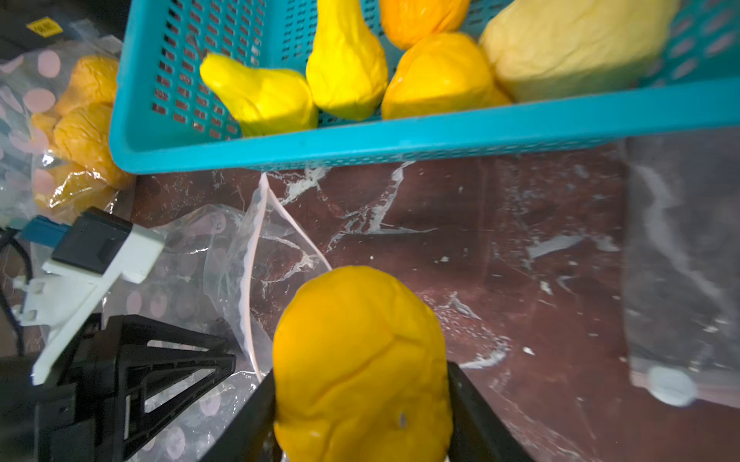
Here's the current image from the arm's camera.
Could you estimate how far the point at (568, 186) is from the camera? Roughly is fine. 18 centimeters or so.
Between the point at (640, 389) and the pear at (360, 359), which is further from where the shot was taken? The point at (640, 389) is more distant.
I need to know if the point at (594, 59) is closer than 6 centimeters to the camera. No.
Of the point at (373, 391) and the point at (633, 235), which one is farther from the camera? The point at (633, 235) sits farther back.
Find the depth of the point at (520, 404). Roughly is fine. I'd say 17 centimeters.
